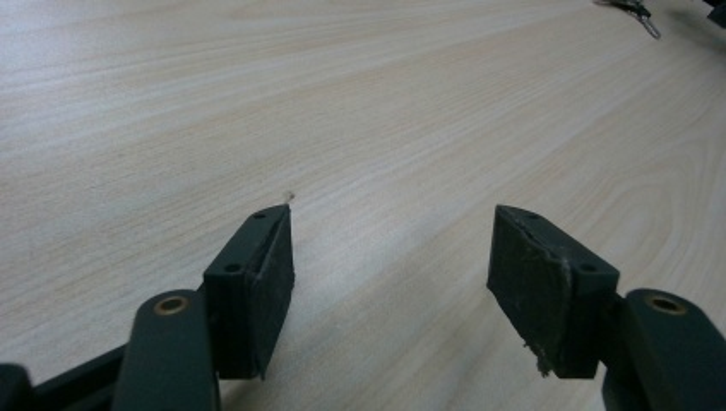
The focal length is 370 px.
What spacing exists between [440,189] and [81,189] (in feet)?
0.42

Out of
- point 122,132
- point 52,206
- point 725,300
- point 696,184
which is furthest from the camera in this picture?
point 696,184

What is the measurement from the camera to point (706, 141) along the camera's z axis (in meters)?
0.27

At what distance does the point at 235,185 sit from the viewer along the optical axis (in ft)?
0.42

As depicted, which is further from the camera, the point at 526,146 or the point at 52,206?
the point at 526,146

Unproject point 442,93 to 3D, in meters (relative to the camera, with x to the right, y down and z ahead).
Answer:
(0.045, -0.062, 0.204)

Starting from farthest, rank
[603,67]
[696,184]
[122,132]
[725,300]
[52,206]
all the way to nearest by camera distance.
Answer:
[603,67]
[696,184]
[725,300]
[122,132]
[52,206]

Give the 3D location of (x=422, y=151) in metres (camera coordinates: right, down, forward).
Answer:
(0.028, -0.024, 0.169)

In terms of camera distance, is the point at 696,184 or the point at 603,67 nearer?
the point at 696,184

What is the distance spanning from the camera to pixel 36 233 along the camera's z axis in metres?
0.10

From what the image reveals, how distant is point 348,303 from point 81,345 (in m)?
0.07

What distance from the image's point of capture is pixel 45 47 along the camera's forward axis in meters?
0.14

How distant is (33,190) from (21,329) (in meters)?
0.04

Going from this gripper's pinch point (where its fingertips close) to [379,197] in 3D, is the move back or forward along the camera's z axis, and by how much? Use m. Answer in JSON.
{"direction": "forward", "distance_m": 0.032}

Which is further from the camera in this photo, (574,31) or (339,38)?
(574,31)

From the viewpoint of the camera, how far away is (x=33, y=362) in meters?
0.08

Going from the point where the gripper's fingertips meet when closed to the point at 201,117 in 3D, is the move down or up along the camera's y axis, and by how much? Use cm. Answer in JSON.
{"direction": "up", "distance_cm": 4.0}

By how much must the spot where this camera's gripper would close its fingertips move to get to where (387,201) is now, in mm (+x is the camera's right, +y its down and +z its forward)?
(0, -8, 32)

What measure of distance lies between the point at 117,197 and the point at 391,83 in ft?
0.45

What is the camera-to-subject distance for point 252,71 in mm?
167

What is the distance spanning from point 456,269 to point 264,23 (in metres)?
0.16

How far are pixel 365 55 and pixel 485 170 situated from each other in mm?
91

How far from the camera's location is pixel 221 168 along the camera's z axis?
13.1 centimetres

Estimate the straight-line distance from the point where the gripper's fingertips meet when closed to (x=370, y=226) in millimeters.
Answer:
24

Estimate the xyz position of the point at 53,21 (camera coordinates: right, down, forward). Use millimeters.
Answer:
(-124, -74, 149)

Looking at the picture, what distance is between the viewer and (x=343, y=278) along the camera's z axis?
0.12 m

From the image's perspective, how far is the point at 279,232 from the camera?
0.09 metres
